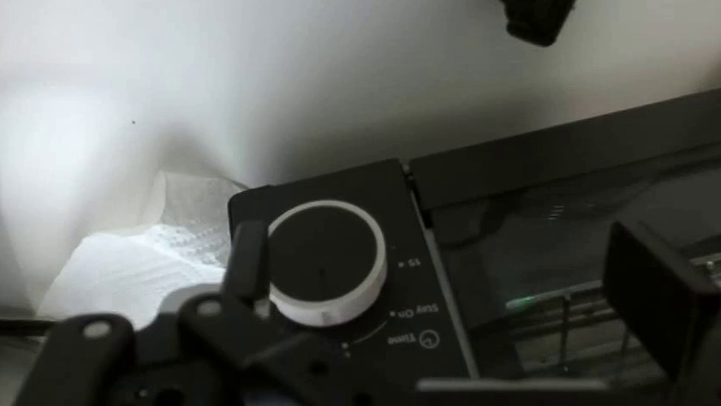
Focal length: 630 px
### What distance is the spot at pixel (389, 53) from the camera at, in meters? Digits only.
0.240

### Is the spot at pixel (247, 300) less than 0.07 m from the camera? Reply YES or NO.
NO

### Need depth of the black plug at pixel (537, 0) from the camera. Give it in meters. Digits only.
0.205

